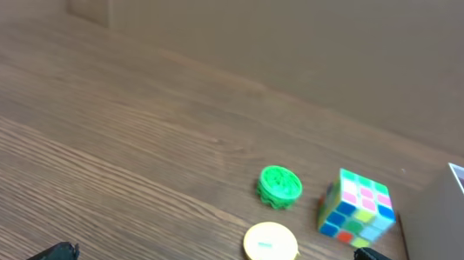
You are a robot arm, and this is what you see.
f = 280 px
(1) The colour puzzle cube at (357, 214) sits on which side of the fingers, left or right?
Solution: Right, I think.
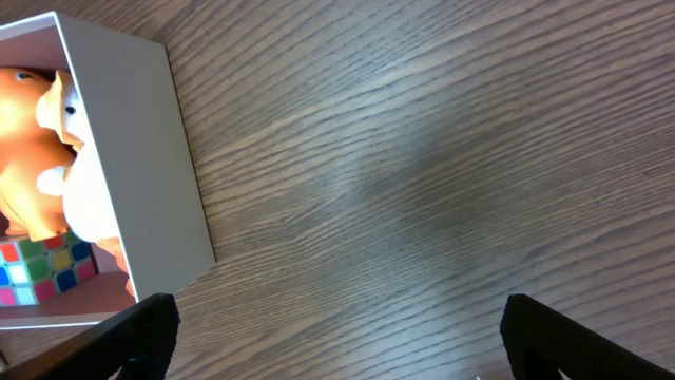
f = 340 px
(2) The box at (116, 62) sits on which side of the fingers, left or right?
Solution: Left, I think.
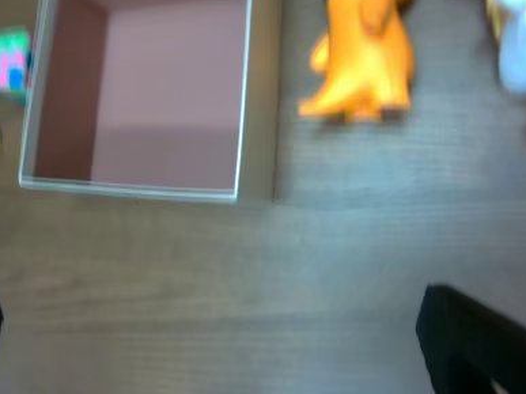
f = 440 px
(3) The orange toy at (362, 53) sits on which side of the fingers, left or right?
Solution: Right, I think.
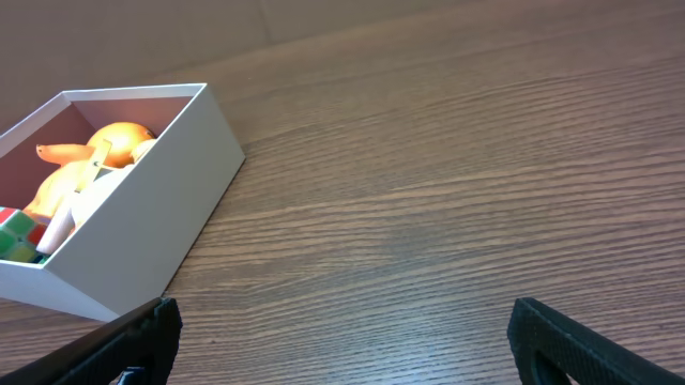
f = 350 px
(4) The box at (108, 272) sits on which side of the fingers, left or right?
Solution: Left, I think.
